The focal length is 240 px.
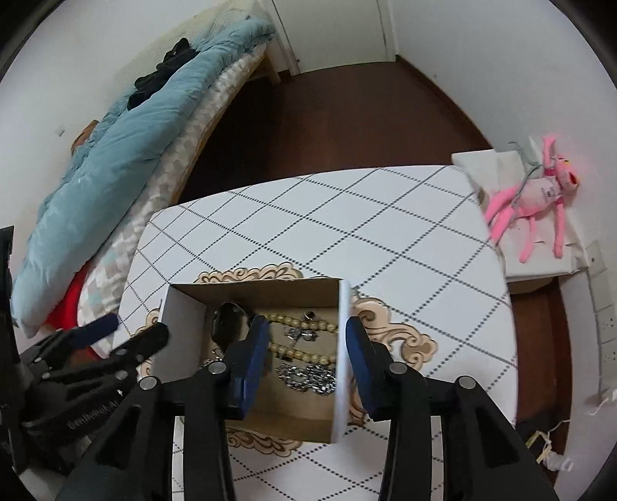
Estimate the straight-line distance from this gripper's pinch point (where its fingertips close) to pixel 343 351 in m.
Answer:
0.04

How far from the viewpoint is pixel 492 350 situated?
0.17 metres

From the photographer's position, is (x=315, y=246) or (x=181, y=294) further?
(x=315, y=246)

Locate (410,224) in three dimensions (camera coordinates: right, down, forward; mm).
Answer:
(117, -43, 248)

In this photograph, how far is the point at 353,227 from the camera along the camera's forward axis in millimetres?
265

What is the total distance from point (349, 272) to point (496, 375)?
0.19 meters

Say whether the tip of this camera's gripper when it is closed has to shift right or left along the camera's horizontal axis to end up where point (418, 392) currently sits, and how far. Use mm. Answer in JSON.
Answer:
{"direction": "right", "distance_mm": 36}

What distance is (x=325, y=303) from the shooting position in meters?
0.22

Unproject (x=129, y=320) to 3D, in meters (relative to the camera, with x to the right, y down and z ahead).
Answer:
(-0.285, 0.094, 0.297)

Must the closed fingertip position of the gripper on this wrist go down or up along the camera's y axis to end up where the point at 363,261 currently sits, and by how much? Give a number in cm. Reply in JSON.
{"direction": "up", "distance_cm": 3.7}

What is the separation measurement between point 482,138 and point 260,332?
1171mm

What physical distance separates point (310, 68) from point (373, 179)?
1.97 meters

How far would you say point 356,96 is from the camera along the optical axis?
1.18m

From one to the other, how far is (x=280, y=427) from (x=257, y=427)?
1.9 centimetres

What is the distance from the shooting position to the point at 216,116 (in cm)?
68.5

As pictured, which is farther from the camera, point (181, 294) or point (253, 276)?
point (253, 276)

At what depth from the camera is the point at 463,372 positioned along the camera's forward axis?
0.549 ft

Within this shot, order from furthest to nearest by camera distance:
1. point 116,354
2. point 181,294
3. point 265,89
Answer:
point 265,89 > point 181,294 > point 116,354

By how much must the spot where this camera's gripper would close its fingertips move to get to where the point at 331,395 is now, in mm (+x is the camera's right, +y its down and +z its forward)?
(21, 86, 63)

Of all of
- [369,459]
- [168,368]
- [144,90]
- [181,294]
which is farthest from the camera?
[144,90]

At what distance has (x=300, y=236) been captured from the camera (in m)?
0.28

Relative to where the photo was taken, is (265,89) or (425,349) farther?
(265,89)

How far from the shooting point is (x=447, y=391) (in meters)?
0.07

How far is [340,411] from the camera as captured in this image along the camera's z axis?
128mm

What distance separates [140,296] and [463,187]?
49.7 cm

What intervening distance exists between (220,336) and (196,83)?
0.82 meters

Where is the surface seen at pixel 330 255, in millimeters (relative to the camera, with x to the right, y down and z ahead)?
(26, -7, 257)
